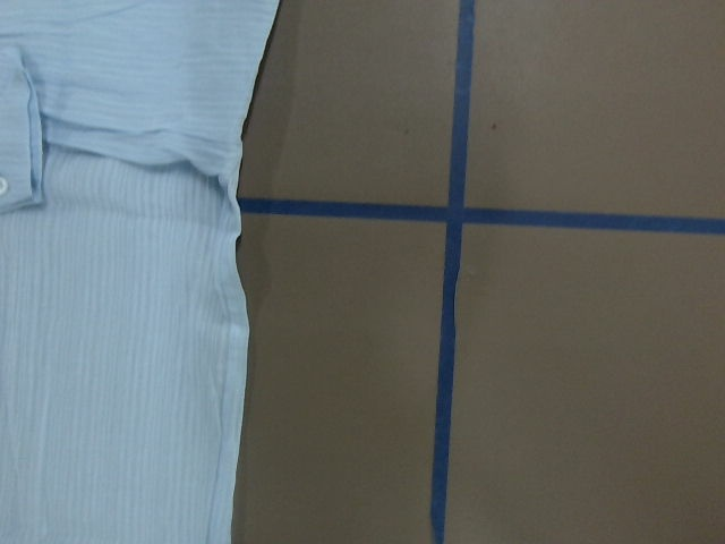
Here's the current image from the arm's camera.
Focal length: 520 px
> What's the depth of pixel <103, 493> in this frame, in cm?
32.3 cm.
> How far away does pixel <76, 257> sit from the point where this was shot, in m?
0.323 m.
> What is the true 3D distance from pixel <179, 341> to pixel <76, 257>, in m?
0.083 m.
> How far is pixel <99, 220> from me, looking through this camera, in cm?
32.3 cm.
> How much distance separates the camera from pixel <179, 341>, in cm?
32.1 cm.
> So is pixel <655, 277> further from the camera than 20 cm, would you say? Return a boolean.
True
